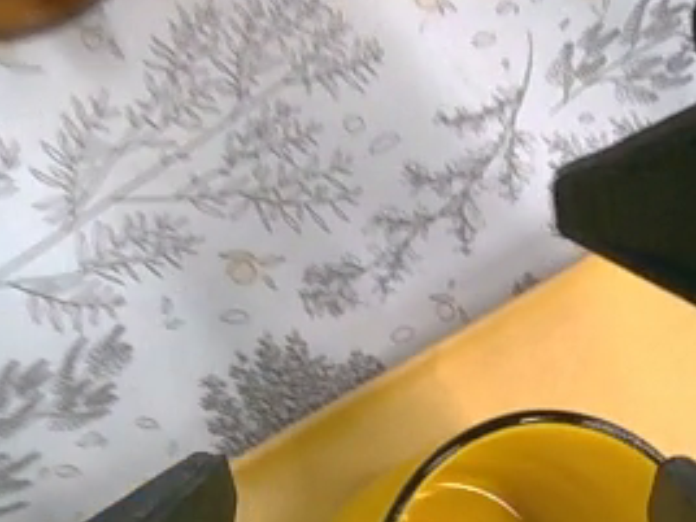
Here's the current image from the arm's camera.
In the real scene, the spot at pixel <162, 157> and the spot at pixel <349, 107> are separated by 6 centimetres, point to point.
Between the spot at pixel <162, 157> and the spot at pixel <562, 22>, the nearer to the camera turns out to be the spot at pixel <162, 157>.
The depth of the spot at pixel <437, 209> is 33 centimetres.
The actual distance between the spot at pixel <437, 209> and the spot at pixel <258, 71> is close to 7 centimetres.
The spot at pixel <258, 71> appears at a camera distance of 33 centimetres.
